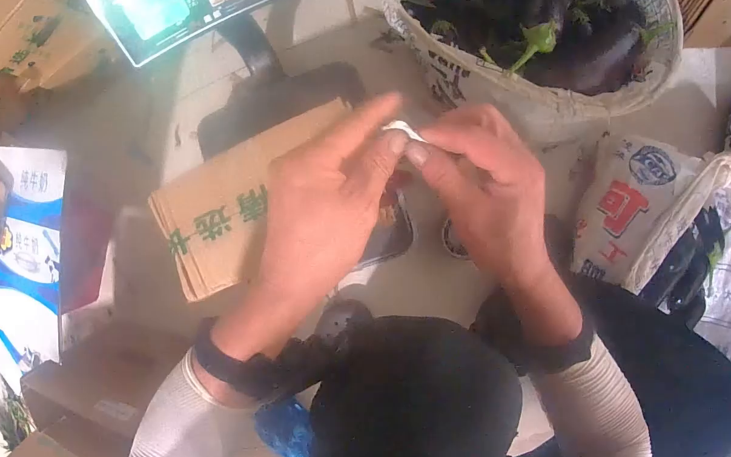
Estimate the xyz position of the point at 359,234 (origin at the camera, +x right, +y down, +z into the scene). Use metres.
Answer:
(-0.004, 0.004, 0.228)

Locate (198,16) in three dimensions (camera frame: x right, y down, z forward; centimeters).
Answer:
(-19.6, -26.4, 37.0)

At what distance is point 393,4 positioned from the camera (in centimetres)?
44.0

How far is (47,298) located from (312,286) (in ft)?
1.803

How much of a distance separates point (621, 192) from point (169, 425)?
0.699 m

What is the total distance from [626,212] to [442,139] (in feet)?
1.576

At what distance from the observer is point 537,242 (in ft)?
0.756

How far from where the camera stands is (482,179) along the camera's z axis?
230 mm

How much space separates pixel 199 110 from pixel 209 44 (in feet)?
0.496

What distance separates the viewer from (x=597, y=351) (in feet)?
0.858

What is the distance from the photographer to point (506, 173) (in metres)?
0.221

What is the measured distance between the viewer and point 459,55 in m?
0.425

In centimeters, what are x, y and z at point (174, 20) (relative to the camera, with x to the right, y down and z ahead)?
(-22.6, -26.1, 36.3)

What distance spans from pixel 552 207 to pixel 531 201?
0.560 metres

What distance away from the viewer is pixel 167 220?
0.410 metres

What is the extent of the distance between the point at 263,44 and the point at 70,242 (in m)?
0.657

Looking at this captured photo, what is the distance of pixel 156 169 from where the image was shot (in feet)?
2.275

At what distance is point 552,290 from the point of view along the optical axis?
9.56 inches
